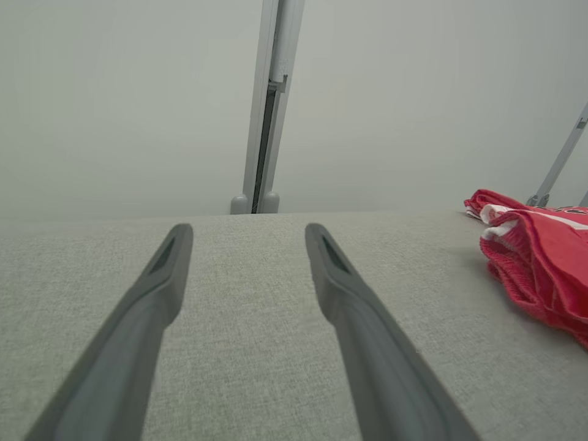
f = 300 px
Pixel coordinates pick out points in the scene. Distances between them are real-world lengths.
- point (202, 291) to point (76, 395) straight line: 7.2 in
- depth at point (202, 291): 9.0 in
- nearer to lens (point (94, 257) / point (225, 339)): Point (225, 339)
